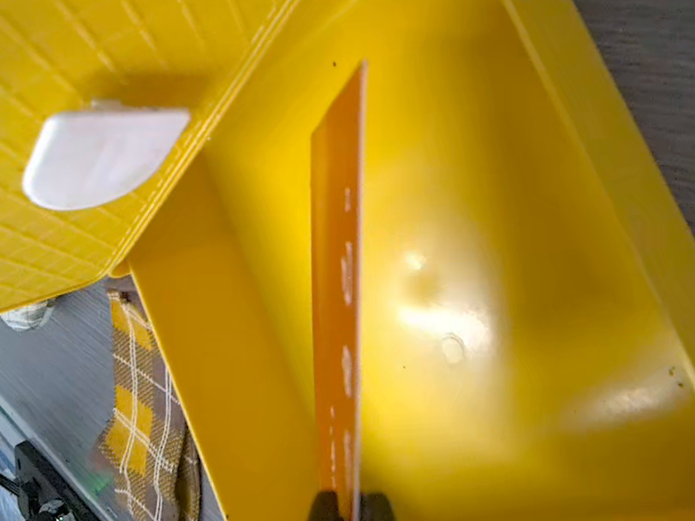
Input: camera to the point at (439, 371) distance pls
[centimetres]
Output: Approximately 22.6 cm.
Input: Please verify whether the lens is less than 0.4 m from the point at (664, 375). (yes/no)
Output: Yes.
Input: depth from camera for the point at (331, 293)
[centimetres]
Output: Its depth is about 11.3 cm.
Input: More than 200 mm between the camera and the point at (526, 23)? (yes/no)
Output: No.
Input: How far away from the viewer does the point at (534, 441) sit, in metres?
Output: The camera is 0.206 m from the point at (534, 441).
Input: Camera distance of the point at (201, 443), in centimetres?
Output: Looks like 23.8 cm.
